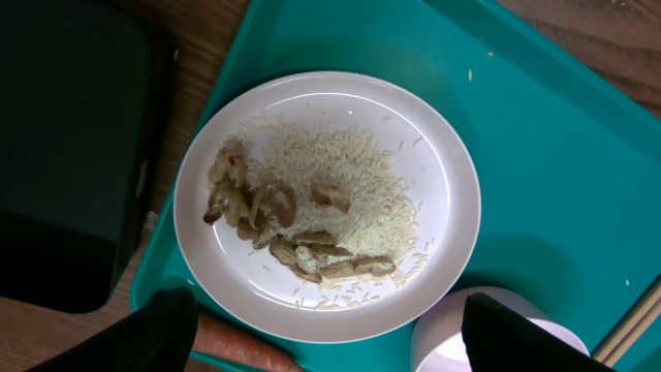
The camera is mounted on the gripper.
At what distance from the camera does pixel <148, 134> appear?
19 cm
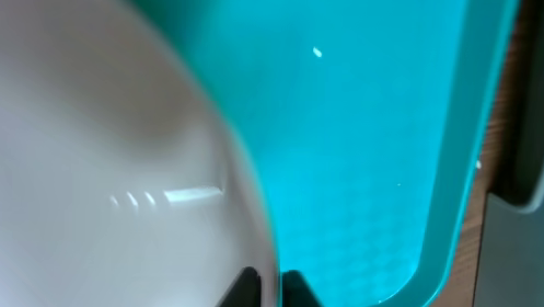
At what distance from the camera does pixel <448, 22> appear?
17 cm
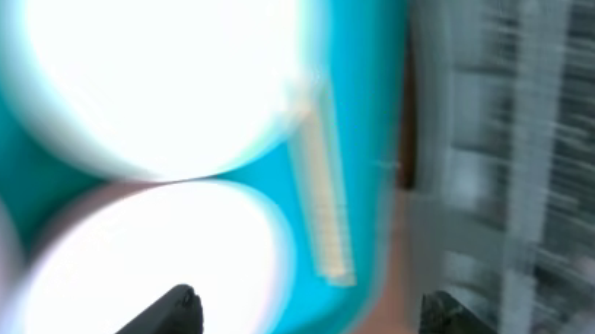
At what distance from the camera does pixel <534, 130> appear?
26 cm
